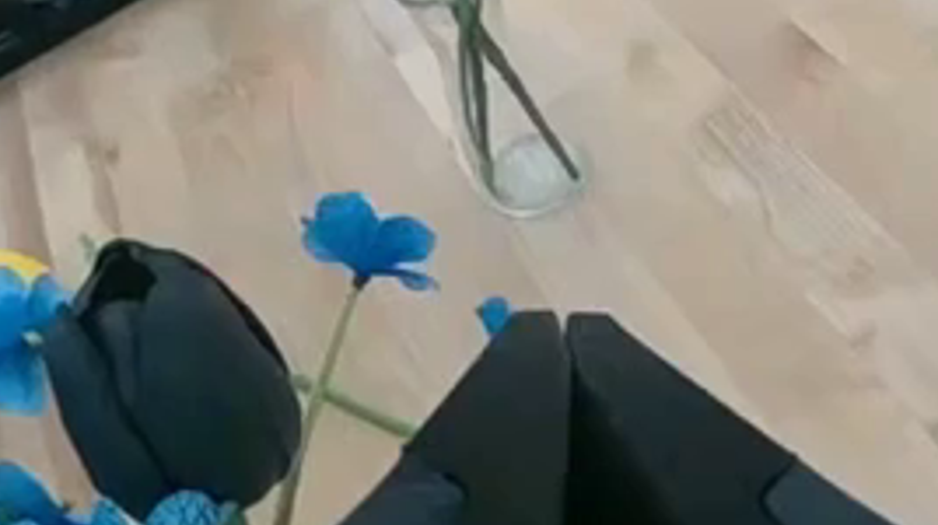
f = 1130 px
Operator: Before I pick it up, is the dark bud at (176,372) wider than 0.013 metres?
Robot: Yes.
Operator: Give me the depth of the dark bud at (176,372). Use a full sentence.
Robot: The range from the camera to the dark bud at (176,372) is 0.158 metres.
